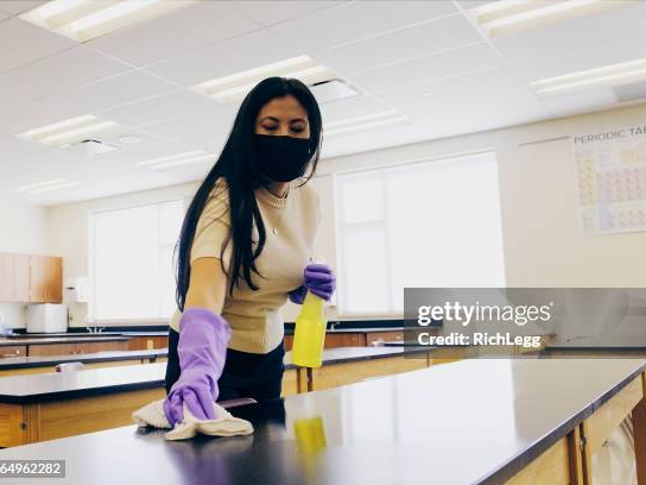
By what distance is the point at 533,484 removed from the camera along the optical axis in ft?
3.12

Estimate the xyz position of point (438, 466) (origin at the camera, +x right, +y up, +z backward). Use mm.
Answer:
(135, -261, -725)

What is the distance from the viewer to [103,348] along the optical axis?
573 centimetres

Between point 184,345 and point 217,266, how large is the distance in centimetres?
15

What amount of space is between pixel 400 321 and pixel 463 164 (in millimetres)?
1763

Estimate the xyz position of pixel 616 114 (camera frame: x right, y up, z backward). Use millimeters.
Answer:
(2633, 1144, -5542)

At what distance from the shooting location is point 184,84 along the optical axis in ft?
15.2

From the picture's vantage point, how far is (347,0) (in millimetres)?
3431

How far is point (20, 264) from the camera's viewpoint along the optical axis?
8.69 metres

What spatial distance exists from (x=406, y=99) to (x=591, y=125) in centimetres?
184

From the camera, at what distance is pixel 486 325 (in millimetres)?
6157

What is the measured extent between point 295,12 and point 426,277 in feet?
12.0

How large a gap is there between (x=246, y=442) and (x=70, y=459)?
22 centimetres

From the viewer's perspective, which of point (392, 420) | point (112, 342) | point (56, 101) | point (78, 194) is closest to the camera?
point (392, 420)

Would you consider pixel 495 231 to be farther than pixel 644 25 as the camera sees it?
Yes

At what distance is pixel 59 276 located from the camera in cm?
925

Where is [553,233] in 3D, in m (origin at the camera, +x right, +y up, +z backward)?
(2.16, 0.08, -5.80)

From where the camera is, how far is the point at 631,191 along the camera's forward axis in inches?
215

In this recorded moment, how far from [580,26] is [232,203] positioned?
349cm

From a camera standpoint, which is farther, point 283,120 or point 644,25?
point 644,25

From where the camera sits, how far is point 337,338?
6127 mm

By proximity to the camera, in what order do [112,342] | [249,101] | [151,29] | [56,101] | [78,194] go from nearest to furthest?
[249,101], [151,29], [56,101], [112,342], [78,194]
